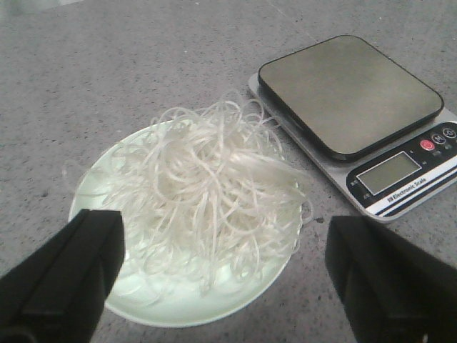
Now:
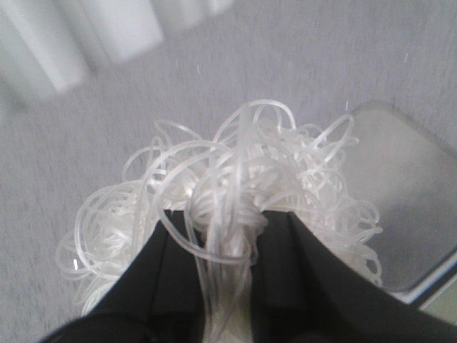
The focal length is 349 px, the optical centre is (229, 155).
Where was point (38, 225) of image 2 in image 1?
[29, 99]
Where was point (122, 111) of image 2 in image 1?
[120, 23]
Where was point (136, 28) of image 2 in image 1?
out of view
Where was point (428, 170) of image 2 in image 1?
[386, 81]
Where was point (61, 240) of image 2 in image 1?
[51, 112]
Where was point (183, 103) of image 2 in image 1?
[178, 24]
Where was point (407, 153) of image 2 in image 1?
[371, 68]
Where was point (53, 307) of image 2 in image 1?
[39, 159]
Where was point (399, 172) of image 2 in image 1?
[362, 80]
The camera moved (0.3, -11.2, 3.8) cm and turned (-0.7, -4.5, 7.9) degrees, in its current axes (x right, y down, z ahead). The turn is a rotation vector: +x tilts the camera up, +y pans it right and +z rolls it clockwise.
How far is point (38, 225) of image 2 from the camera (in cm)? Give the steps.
In image 1: (29, 99)
Lens distortion: small
With the camera's turn undone = (29, 99) rotated by (0.7, 4.5, -7.9) degrees = (58, 122)
Disparity in y = 122 - 225 = -103 px
Pixels from centre = 122 - 155 = -33 px
Depth = (focal length * move down - pixels from centre * move ahead) / disparity = (349 * (-11.2) - (-33) * 3.8) / (-103) = (-3908.8 - (-125.4)) / (-103) = -3783.4 / (-103) = 36.7 cm
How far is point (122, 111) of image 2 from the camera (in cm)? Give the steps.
In image 1: (120, 23)
Lens distortion: small
With the camera's turn undone = (120, 23) rotated by (0.7, 4.5, -7.9) degrees = (132, 35)
Disparity in y = 35 - 111 = -76 px
Pixels from centre = 35 - 155 = -120 px
Depth = (focal length * move down - pixels from centre * move ahead) / disparity = (349 * (-11.2) - (-120) * 3.8) / (-76) = (-3908.8 - (-456)) / (-76) = -3452.8 / (-76) = 45.4 cm
